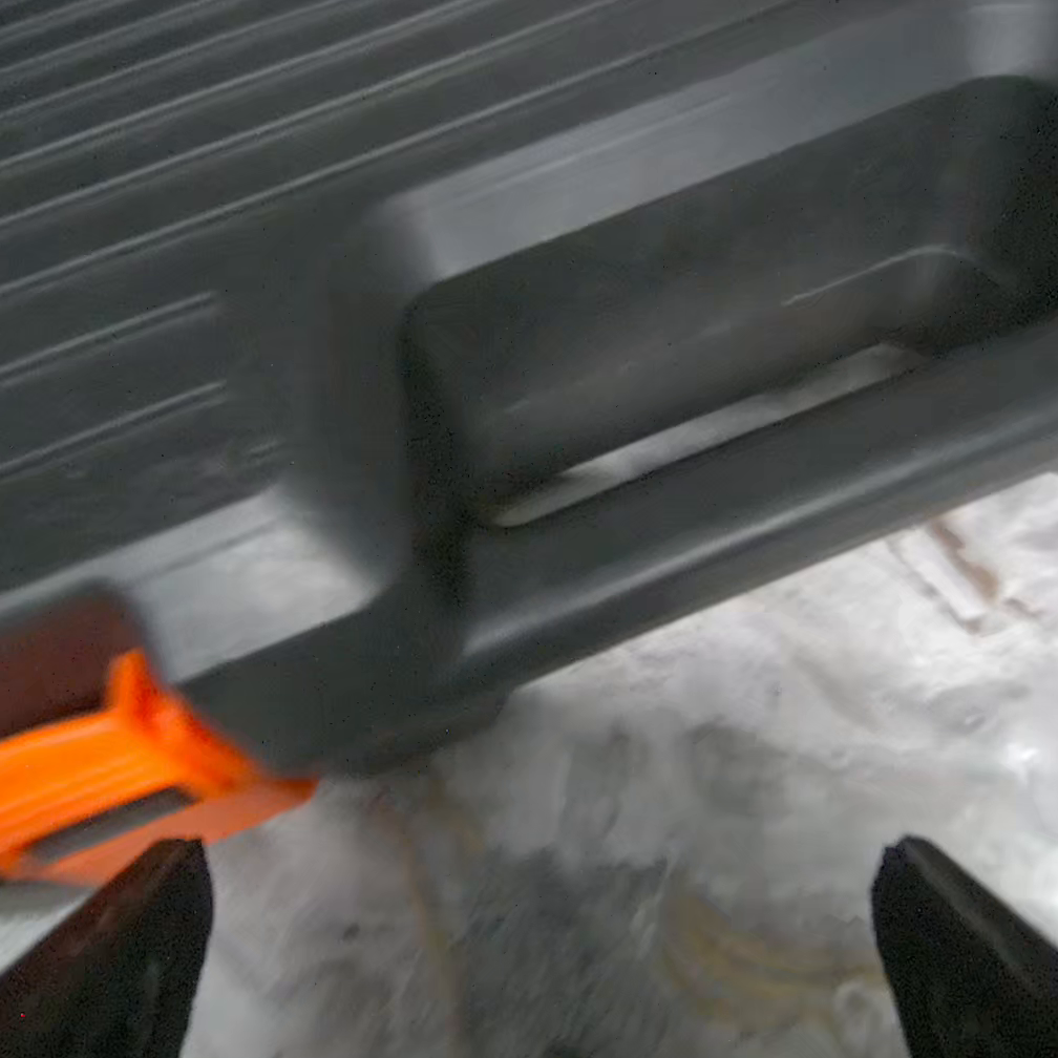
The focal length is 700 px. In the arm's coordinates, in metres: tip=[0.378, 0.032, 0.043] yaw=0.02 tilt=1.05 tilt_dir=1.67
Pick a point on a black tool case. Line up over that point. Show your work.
Black tool case: at (534, 216)
Going straight down, the gripper lands at: (575, 904)
Gap right in the image ~ 0.004 m
Gap up in the image ~ 0.081 m
Image right, in the arm's axes = (cos(yaw), sin(yaw)) = (cos(0.02), sin(0.02)) = (1.000, 0.020)
Image up, in the arm's axes = (-sin(yaw), cos(yaw)) = (-0.020, 1.000)
Move = gap right * image right + gap up * image up = 0.004 * (1.000, 0.020) + 0.081 * (-0.020, 1.000) = (0.002, 0.081) m
Goal = tip + move = (0.378, 0.032) + (0.002, 0.081) = (0.380, 0.113) m
Distance to move = sqrt(0.002**2 + 0.081**2) = 0.081 m
Lined up already (within 0.02 m)? 0.081 >= 0.02, so no
